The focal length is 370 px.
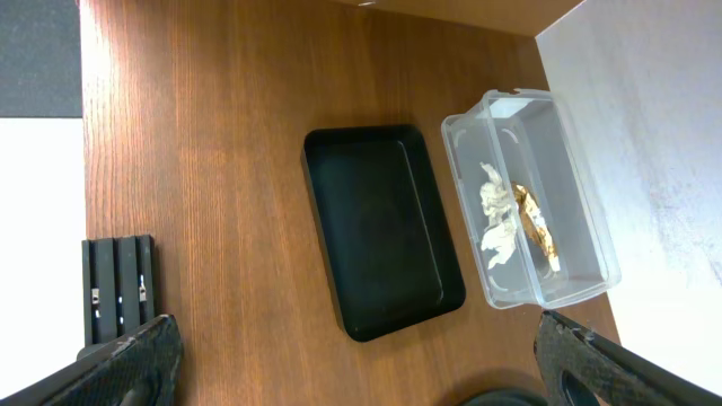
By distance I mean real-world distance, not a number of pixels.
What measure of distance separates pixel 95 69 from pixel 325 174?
0.974ft

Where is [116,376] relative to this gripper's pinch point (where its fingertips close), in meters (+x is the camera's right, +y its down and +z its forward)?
(-0.047, 0.000, -0.025)

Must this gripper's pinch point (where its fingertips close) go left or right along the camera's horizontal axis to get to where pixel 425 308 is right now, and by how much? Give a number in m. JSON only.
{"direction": "right", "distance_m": 0.091}

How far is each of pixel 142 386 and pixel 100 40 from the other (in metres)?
0.496

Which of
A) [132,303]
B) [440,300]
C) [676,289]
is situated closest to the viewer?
[132,303]

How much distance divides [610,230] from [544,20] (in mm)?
439

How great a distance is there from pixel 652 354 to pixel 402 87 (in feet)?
2.082

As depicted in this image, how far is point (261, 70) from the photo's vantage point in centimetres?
50.7

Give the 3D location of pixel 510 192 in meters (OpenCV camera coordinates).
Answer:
(0.218, -0.016, 0.541)

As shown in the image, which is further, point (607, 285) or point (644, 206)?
point (644, 206)

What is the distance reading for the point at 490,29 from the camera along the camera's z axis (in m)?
0.735

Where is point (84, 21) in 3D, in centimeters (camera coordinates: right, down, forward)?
(-32.9, -21.4, 42.8)

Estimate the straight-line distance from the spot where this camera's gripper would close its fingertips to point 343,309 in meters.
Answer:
0.391

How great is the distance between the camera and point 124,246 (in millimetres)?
380

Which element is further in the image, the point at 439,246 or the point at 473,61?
the point at 473,61

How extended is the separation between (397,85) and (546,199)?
0.336 meters

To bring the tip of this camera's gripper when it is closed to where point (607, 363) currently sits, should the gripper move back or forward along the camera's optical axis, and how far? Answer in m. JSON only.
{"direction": "back", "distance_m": 0.027}

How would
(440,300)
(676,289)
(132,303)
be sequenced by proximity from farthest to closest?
(676,289) > (440,300) > (132,303)

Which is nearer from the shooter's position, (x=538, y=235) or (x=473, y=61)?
(x=538, y=235)

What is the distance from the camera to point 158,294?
0.395 m

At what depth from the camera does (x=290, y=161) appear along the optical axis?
493 millimetres

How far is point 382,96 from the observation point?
583mm

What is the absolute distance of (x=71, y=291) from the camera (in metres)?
0.396

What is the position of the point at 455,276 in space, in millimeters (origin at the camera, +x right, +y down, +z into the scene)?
(133, 106, 528)

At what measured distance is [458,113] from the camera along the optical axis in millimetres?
642

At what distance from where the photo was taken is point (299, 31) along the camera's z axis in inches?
21.56

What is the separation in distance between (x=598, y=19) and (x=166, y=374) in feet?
2.803
